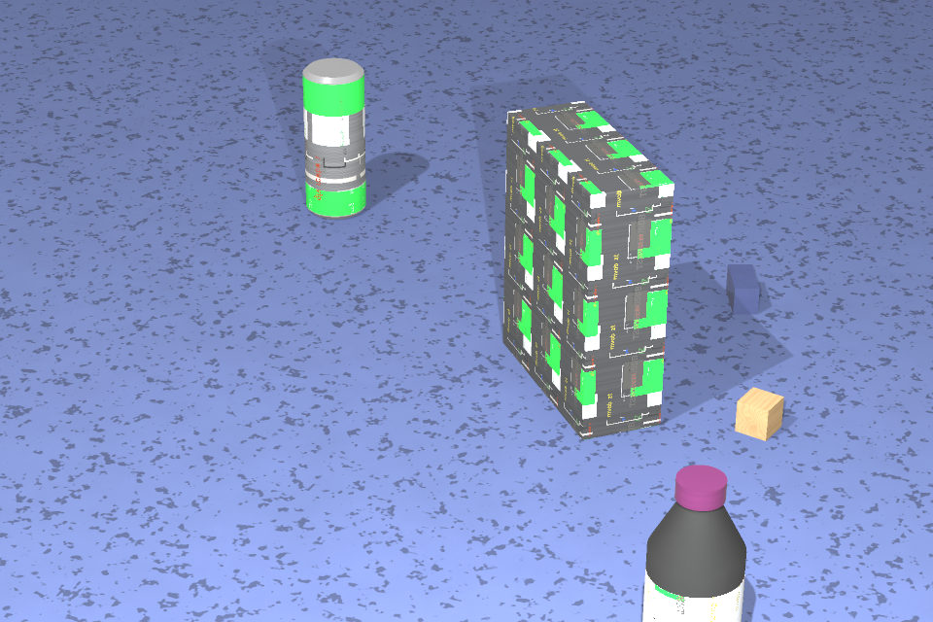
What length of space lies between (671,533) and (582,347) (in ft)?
1.061

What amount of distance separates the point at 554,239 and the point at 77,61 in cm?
83.1

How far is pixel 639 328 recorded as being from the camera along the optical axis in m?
1.619

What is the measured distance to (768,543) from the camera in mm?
1529

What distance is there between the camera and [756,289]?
1811 millimetres

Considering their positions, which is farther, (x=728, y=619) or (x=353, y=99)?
(x=353, y=99)

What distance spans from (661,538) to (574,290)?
332 mm

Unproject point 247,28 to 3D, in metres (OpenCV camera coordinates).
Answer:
(-0.233, -0.300, 2.379)

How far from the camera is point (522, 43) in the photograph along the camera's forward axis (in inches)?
92.50

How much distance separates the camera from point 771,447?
164.0cm

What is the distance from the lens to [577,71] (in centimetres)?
228.2

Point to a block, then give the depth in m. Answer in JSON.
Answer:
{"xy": [742, 289], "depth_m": 1.811}

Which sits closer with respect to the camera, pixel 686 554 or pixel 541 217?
pixel 686 554

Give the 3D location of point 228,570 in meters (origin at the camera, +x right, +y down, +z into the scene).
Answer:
(-0.159, 0.173, 1.496)

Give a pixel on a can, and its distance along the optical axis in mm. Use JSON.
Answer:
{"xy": [334, 138], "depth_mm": 1931}

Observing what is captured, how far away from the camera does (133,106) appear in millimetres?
2191

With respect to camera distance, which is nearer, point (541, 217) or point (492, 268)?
point (541, 217)

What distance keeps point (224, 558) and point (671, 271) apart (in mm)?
545

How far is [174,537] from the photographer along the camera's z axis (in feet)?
5.016
